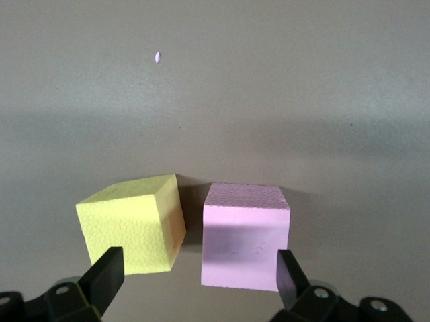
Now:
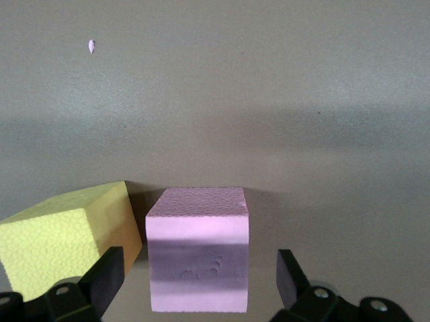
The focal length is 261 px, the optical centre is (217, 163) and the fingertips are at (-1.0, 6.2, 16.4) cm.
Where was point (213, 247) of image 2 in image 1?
[258, 234]
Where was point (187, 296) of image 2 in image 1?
[232, 274]
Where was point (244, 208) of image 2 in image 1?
[285, 203]
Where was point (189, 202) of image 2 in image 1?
[236, 195]
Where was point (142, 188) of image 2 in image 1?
[189, 181]
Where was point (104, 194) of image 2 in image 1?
[164, 184]
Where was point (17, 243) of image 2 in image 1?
[97, 219]
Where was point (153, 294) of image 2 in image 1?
[203, 271]
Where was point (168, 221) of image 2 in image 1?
[223, 210]
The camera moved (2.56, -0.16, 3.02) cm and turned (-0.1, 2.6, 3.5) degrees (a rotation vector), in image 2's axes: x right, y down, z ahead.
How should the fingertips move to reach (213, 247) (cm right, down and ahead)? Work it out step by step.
Same point in image 1: (258, 234)
Lens distortion: small
With the camera's turn undone = (258, 234) rotated by (0.1, -2.6, -3.5) degrees = (250, 231)
Shift in x = 250 - 213 = 37 px
Pixels from centre = 250 - 217 = 33 px
Depth = (focal length · move right - pixels from centre · move ahead) / shift = (261 · 2.56 - 33 · 3.02) / 37 = (668.16 - 99.66) / 37 = 568.5 / 37 = 15.4 cm
Right of the camera = (x - centre x) · depth / focal length = (213 - 217) · 15.4 / 261 = -0.2 cm
Down from the camera = (y - centre y) · depth / focal length = (247 - 163) · 15.4 / 261 = 5.0 cm
Offset = (right, down, depth) - fingertips = (-0.2, 5.0, 15.4) - (-1.0, 6.2, 16.4) = (0.8, -1.2, -1.0) cm
Would the fingertips close on that exact spot? maybe
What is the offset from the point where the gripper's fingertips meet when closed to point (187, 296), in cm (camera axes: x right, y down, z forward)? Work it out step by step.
Same point in image 1: (232, 274)
Lens distortion: small
With the camera's turn undone = (232, 274) rotated by (0.1, -2.6, -3.5) degrees = (227, 272)
Shift in x = 227 - 187 = 40 px
Pixels from centre = 227 - 217 = 10 px
Depth = (focal length · move right - pixels from centre · move ahead) / shift = (261 · 2.56 - 10 · 3.02) / 40 = (668.16 - 30.2) / 40 = 637.96 / 40 = 15.9 cm
Right of the camera = (x - centre x) · depth / focal length = (187 - 217) · 15.9 / 261 = -1.8 cm
Down from the camera = (y - centre y) · depth / focal length = (296 - 163) · 15.9 / 261 = 8.1 cm
Offset = (right, down, depth) - fingertips = (-1.8, 8.1, 15.9) - (-1.0, 6.2, 16.4) = (-0.8, 1.9, -0.5) cm
Would the fingertips close on that exact spot? no
